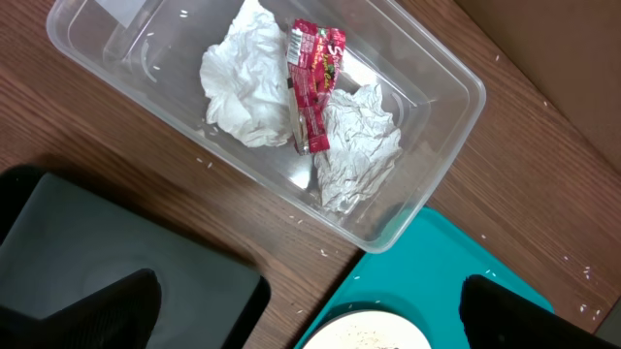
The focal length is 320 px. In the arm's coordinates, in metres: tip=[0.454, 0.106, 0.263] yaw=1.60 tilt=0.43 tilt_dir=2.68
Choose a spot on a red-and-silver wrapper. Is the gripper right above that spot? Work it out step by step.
Red-and-silver wrapper: pixel (312, 82)
Spot straight below the gripper: (259, 186)
Gap right in the picture ~ 0.052 m
Gap up in the picture ~ 0.112 m
Picture right, in the arm's axes = (cos(yaw), sin(yaw)) = (cos(1.60), sin(1.60)) = (-0.029, 1.000)
Picture up, in the arm's axes = (-sin(yaw), cos(yaw)) = (-1.000, -0.029)
Move = gap right * picture right + gap up * picture up = 0.052 * (-0.029, 1.000) + 0.112 * (-1.000, -0.029) = (-0.114, 0.049) m
New position = tip + move = (0.454, 0.106) + (-0.114, 0.049) = (0.340, 0.155) m
Length of the move = sqrt((-0.114)**2 + 0.049**2) = 0.124 m
Lined up (within 0.02 m)? 0.124 >= 0.02, so no
